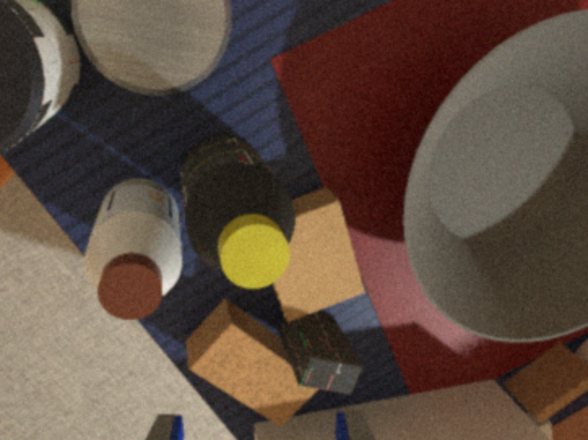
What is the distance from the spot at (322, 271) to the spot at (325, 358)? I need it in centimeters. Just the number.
6
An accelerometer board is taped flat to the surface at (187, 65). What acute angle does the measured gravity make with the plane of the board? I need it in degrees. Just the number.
90
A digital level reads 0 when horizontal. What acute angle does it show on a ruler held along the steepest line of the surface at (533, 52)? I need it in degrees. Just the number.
55
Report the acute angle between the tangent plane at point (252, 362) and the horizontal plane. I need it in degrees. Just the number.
0
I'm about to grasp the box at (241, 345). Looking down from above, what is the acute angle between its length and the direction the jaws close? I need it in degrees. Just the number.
43
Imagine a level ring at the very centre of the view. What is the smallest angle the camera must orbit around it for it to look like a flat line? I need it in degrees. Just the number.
66
